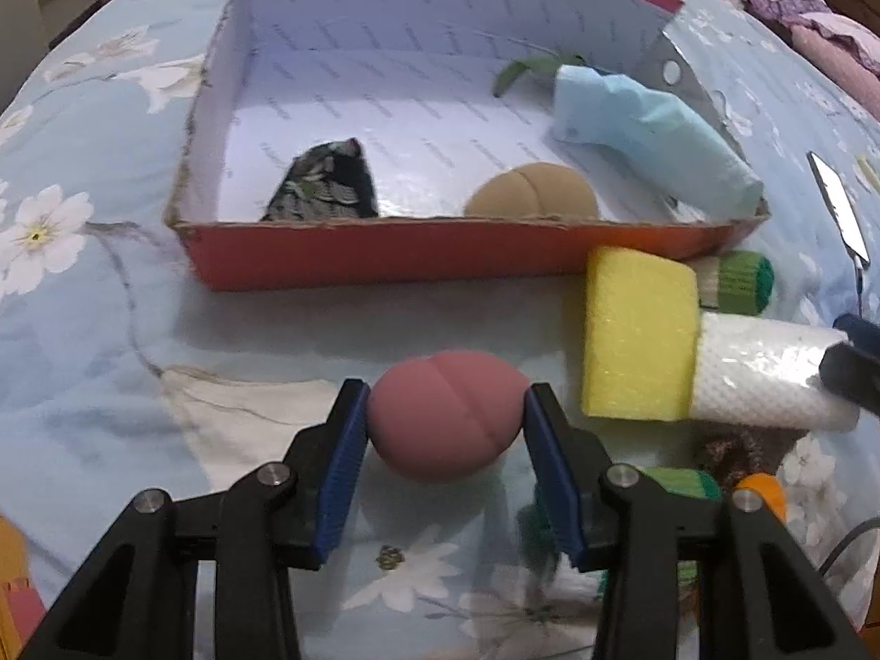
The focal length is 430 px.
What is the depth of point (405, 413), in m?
0.105
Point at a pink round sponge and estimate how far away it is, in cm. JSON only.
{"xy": [448, 417], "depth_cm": 10.4}
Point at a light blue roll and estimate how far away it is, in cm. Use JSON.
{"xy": [651, 139], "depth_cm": 19.5}
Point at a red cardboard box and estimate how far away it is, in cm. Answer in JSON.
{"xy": [391, 255], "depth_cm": 14.9}
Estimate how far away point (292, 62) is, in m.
0.222
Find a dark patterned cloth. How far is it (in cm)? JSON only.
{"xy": [328, 185], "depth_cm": 14.7}
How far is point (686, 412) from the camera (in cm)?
14.7
